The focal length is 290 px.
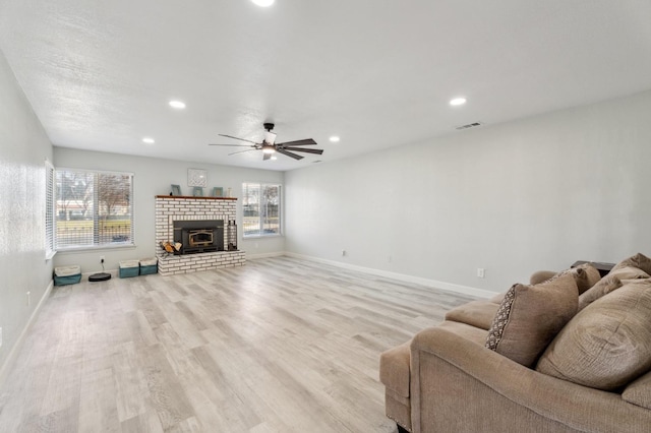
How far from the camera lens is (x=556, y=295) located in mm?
1356

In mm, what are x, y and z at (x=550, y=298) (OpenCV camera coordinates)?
(1019, 371, 1315)

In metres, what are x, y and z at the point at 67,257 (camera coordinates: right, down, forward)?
(-4.85, 0.78, 5.47)

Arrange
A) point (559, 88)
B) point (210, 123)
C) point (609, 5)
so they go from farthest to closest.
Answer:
point (210, 123) > point (559, 88) > point (609, 5)

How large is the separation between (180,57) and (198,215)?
16.6 ft

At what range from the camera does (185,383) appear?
222 cm

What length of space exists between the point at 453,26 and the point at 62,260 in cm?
705

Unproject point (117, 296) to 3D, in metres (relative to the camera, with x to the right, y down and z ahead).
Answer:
(-3.21, 1.23, 4.49)

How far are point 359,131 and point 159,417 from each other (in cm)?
410

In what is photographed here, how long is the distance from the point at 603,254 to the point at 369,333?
2938 mm

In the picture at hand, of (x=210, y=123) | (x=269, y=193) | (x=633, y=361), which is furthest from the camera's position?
(x=269, y=193)

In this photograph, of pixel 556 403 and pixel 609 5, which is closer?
pixel 556 403

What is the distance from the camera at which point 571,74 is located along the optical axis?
8.93 feet

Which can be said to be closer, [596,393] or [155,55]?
[596,393]

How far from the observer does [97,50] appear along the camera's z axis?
2.28 metres

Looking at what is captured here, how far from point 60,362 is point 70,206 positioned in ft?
13.8

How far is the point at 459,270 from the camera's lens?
4.69m

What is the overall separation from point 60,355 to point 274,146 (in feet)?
10.3

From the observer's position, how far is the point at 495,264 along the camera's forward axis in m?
4.29

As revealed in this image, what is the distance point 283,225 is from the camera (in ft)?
28.6

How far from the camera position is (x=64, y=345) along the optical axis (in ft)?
9.45

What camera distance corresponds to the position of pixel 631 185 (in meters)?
3.25

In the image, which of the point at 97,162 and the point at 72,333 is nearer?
the point at 72,333
